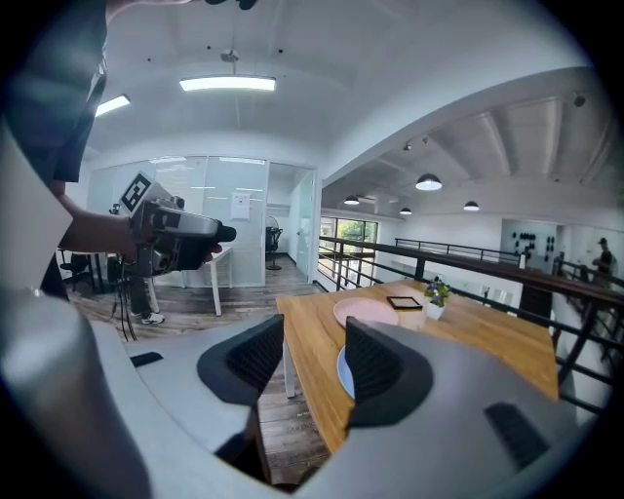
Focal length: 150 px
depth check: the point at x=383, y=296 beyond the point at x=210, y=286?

Nope

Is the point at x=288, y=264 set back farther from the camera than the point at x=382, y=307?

Yep

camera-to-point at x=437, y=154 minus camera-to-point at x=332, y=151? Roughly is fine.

0.4 metres

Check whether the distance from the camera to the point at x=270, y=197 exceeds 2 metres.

Yep

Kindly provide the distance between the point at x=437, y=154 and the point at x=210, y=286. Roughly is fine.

6.1 metres

